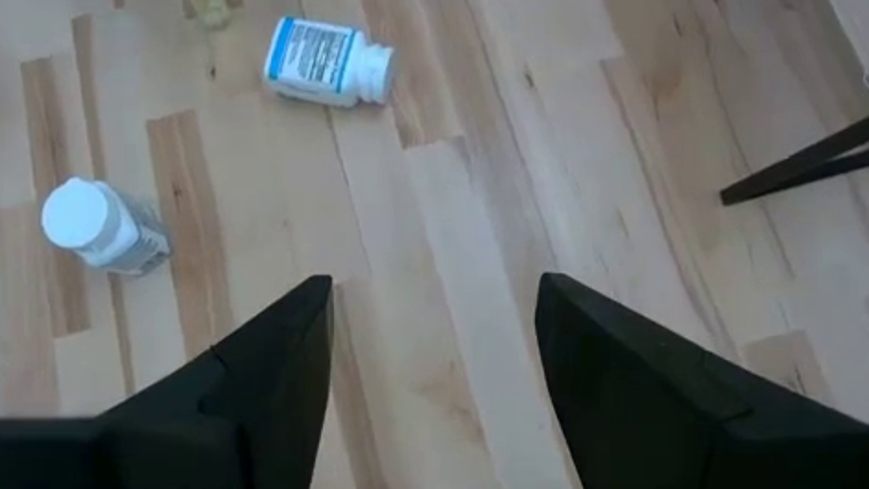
Viewed in portrait after an anticlockwise quarter-turn, does the white cap seen at x=82, y=214 lie toward the top or bottom? Answer in JSON.
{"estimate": "bottom"}
Cropping away the half of the image without the white cap seen at x=82, y=214, which half would be kept, left or right? Answer in JSON.
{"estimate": "left"}
